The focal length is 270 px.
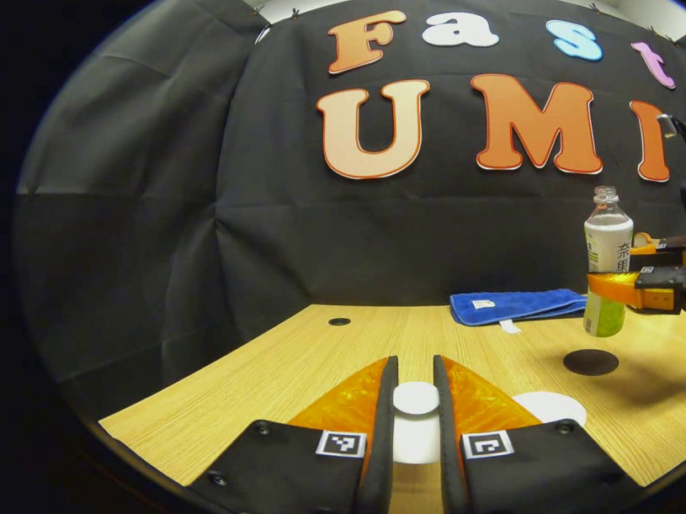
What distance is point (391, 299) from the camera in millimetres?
756

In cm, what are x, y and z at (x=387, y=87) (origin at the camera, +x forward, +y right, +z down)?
(61.7, 9.1, -54.5)

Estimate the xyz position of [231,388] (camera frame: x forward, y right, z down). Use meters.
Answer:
(0.348, -0.188, 0.224)

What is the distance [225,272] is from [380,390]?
747 millimetres

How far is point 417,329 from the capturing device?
1.901 feet

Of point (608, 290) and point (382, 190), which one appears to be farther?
point (382, 190)

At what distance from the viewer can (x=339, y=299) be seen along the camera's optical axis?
81.3 cm

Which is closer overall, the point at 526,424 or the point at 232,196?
the point at 526,424

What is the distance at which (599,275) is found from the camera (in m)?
0.209

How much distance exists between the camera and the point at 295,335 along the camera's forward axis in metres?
0.595

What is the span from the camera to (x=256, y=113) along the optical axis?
696 millimetres

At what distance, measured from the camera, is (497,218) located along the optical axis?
591 mm

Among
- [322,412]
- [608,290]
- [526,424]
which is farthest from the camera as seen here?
[608,290]

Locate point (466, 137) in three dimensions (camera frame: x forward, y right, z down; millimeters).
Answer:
(572, 299, -352)

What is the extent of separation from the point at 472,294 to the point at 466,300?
34mm

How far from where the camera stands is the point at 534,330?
45.4cm

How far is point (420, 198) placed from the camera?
0.657 meters

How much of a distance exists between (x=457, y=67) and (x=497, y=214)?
1.645 feet

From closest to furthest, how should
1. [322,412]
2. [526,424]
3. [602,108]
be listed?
[526,424] → [322,412] → [602,108]

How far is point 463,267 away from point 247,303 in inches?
25.32

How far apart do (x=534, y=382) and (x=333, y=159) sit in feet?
2.442

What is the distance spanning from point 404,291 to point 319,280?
258 mm

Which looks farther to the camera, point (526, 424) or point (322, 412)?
point (322, 412)
